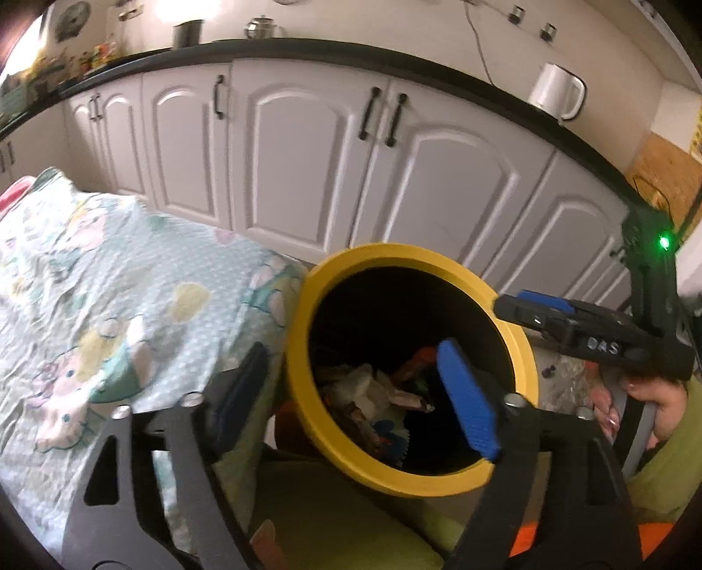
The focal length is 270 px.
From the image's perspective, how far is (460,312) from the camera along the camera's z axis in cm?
33.9

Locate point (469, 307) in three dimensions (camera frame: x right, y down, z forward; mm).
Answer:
(156, 37, 330)

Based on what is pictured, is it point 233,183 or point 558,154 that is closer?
point 558,154

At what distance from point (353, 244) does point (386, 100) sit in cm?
41.5

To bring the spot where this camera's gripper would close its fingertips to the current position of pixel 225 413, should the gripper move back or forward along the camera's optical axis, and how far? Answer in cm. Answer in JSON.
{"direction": "back", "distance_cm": 6.0}

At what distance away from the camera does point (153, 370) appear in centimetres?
12.6

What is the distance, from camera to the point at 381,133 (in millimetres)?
539

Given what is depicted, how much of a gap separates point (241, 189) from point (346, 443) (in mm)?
763

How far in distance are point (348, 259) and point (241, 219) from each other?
66.3 centimetres

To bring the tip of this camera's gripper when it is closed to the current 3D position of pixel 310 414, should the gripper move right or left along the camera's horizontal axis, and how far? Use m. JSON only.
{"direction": "left", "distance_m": 0.027}

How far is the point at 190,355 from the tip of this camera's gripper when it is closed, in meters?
0.099

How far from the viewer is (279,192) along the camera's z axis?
2.348 ft

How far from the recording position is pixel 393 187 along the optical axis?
2.060 ft

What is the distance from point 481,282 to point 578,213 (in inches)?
19.44

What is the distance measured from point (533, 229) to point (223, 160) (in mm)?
882

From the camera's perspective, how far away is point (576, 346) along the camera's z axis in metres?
0.118

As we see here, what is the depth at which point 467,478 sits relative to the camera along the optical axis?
154 millimetres

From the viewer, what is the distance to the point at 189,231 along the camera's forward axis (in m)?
0.212

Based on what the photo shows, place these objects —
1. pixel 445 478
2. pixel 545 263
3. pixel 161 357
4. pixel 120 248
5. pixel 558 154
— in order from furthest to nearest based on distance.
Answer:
1. pixel 545 263
2. pixel 558 154
3. pixel 120 248
4. pixel 445 478
5. pixel 161 357

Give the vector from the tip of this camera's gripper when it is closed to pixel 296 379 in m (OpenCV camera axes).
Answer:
(-0.039, 0.037, 0.053)

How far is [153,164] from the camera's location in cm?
72.7

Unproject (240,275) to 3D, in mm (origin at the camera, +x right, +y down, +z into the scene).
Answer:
(-85, -3, 195)

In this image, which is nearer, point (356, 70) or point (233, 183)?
point (356, 70)

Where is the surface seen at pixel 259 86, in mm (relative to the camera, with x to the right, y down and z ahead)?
(-223, -469, 506)

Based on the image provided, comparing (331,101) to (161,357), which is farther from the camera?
(331,101)

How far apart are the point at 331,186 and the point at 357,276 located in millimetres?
440

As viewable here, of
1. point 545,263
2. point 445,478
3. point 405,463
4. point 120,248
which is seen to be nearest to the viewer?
point 445,478
